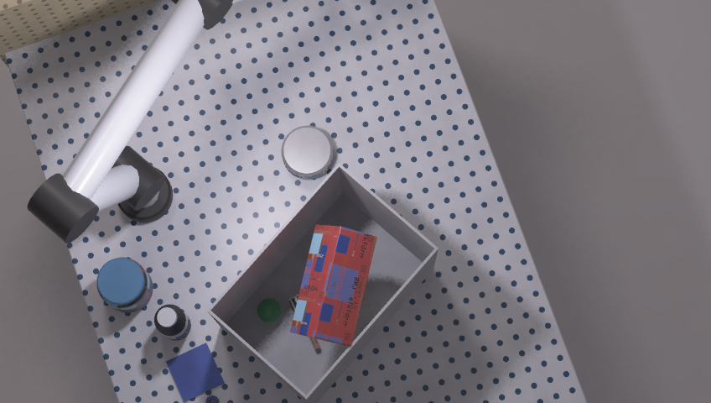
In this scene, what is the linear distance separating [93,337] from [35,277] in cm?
17.3

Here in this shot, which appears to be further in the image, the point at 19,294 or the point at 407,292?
the point at 19,294

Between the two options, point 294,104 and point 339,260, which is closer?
point 339,260

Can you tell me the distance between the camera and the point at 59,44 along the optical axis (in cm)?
278.5

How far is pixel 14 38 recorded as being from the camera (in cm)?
273.0

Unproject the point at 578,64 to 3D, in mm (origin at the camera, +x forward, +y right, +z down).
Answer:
(3429, 463, -284)

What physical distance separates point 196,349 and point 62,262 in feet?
2.525

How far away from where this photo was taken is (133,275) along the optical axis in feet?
8.576

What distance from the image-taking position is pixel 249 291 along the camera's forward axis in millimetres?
2660

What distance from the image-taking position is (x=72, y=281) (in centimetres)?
336.0

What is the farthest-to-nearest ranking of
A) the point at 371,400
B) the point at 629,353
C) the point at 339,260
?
1. the point at 629,353
2. the point at 371,400
3. the point at 339,260

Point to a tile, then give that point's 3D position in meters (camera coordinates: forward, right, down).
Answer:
(194, 372), at (2.679, -0.260, 0.276)

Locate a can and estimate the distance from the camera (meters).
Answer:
(307, 152), 2.710 meters

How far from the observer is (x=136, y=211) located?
106.14 inches

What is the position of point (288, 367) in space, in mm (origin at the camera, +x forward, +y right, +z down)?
(2679, -108, 268)

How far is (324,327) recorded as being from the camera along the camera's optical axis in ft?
8.020

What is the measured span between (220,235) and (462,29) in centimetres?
94.4

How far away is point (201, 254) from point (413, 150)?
39.0 cm

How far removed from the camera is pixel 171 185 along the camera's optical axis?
2734 mm
